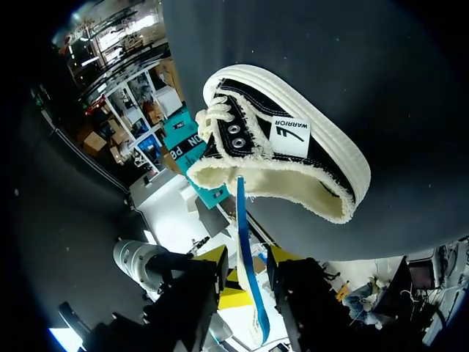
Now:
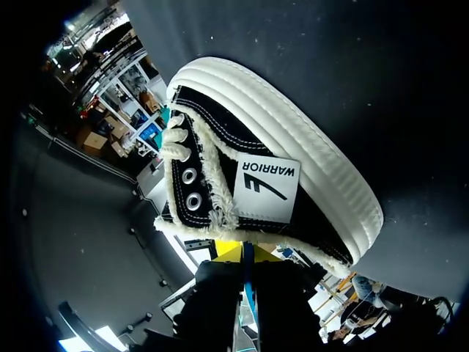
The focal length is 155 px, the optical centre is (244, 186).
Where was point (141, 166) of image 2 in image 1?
[135, 177]
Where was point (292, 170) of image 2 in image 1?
[305, 125]
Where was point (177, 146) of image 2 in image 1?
[224, 112]
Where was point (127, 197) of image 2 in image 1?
[117, 205]
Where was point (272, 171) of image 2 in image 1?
[294, 125]
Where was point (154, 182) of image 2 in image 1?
[146, 195]
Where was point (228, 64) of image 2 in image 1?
[262, 70]
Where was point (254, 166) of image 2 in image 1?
[282, 122]
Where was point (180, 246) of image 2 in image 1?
hidden
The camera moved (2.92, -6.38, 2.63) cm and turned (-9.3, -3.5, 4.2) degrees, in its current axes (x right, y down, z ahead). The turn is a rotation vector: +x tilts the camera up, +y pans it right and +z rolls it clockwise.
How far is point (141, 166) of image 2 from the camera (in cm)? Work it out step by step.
In image 1: (135, 177)
Lens distortion: too large to triangulate
Depth ≈ 343.1 cm
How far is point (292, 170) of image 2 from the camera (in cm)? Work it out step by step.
In image 1: (305, 125)
Lens distortion: too large to triangulate
Depth ≈ 7.5 cm
